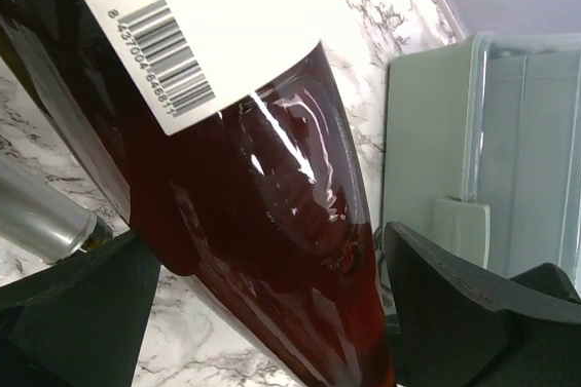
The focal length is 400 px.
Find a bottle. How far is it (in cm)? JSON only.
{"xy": [168, 48], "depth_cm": 7.5}
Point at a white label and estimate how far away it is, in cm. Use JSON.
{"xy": [200, 9], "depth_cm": 7.6}
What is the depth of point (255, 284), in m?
0.107
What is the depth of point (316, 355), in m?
0.129
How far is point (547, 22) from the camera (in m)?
0.561
